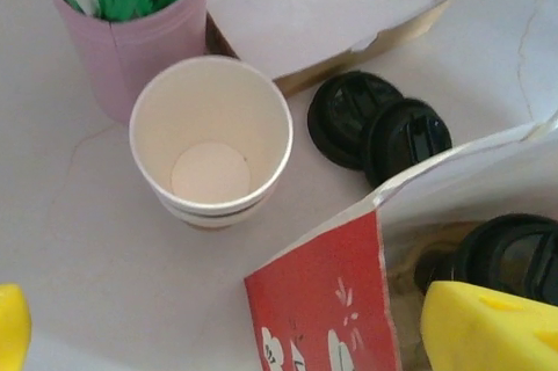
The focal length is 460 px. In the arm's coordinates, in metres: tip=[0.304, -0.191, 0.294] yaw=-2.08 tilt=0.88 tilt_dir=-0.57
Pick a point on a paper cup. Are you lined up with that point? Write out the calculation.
Paper cup: at (210, 123)
Spot straight below the gripper: (203, 334)
Error right in the image ≈ 0.003 m
Error up in the image ≈ 0.136 m
Image right, in the arm's axes = (cos(yaw), sin(yaw)) = (cos(-2.08), sin(-2.08)) = (-0.487, -0.873)
Image up, in the arm's axes = (-sin(yaw), cos(yaw)) = (0.873, -0.487)
Move = error right × image right + error up × image up = 0.003 × (-0.487, -0.873) + 0.136 × (0.873, -0.487) = (0.117, -0.069) m
Goal = tip + move = (0.304, -0.191) + (0.117, -0.069) = (0.421, -0.260) m
Distance to move = √(0.117² + (-0.069)²) = 0.136 m
Lined up (within 0.02 m)? 0.136 ≥ 0.02, so no
